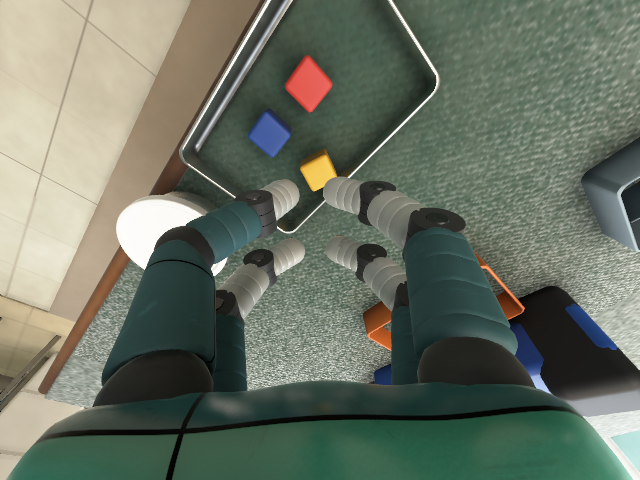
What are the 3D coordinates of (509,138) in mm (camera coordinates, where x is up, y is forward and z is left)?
(91, 211, -169)

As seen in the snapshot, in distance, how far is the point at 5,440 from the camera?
4.229ft

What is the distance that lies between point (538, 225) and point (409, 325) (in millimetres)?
281

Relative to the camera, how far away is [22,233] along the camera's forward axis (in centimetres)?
110.8

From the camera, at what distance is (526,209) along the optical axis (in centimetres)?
25.4

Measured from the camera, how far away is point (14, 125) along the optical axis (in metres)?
0.854

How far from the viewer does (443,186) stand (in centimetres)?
23.5

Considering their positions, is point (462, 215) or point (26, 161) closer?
point (462, 215)

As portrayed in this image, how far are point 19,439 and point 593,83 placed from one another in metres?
2.534

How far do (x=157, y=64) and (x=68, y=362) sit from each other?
34.27 inches

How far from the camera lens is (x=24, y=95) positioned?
0.804m

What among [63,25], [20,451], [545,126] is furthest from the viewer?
[20,451]

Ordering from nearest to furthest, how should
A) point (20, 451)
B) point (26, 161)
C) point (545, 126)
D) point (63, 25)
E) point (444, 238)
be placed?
point (444, 238) → point (545, 126) → point (63, 25) → point (26, 161) → point (20, 451)

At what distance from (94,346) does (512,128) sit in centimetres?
60.1

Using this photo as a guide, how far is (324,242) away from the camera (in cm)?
26.8

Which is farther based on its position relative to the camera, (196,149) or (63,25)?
(63,25)

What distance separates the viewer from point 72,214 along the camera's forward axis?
3.485 feet

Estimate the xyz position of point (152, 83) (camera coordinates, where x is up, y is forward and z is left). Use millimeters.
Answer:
(529, 798, 566)

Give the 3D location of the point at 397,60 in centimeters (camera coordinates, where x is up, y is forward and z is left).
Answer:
(13.4, 17.6, -5.8)

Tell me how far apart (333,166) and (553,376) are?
0.342 metres

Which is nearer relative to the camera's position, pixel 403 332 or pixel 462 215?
pixel 403 332

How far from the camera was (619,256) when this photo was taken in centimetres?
29.8

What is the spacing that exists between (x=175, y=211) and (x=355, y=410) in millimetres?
215
